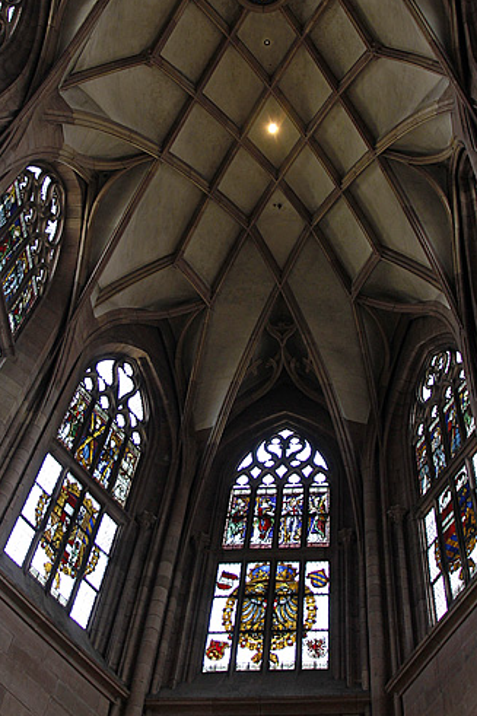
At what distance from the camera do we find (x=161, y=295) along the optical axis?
1682 centimetres

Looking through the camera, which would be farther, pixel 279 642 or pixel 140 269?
pixel 140 269

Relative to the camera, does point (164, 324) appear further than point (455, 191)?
Yes

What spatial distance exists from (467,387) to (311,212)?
16.6 feet

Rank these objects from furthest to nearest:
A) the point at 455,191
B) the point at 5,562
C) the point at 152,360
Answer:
the point at 152,360, the point at 455,191, the point at 5,562

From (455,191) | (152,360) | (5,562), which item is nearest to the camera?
(5,562)

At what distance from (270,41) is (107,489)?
25.0 ft

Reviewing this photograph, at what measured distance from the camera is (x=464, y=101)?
12016 mm

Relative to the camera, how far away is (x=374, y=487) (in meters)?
15.0

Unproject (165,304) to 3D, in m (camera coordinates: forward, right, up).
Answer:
(16.94, -1.27, 0.94)

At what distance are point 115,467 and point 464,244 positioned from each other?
20.5ft

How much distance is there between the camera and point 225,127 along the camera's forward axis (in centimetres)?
1616

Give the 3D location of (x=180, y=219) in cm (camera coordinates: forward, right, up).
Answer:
(1659, -100, 238)

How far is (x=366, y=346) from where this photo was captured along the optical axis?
54.9 ft

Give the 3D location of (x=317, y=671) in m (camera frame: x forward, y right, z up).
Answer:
(13.08, 1.05, -4.16)

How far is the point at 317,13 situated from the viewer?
15005mm

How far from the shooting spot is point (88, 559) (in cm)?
1364

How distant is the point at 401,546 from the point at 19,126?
7745 mm

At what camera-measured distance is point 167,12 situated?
15.0 m

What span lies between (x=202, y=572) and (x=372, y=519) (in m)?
2.67

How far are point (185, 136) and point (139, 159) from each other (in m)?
0.94

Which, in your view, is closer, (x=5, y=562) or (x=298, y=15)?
(x=5, y=562)

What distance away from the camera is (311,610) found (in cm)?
1392
